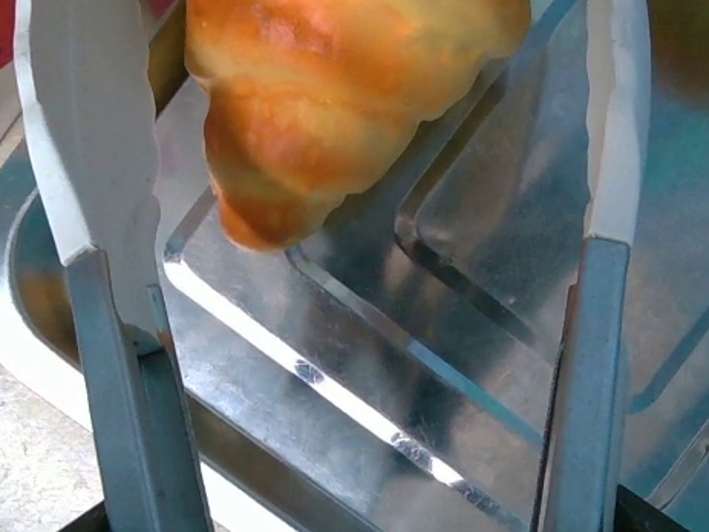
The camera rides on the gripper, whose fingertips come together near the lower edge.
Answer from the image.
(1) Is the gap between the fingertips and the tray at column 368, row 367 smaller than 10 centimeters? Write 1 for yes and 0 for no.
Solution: 1
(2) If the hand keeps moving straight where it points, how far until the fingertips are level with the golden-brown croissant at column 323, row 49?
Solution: Around 5.9 centimeters forward.
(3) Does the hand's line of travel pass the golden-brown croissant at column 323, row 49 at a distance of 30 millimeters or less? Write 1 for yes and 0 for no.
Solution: 0
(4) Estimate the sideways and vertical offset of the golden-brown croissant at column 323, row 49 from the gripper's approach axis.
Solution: Move the gripper 0.9 centimeters left and 6.4 centimeters up.
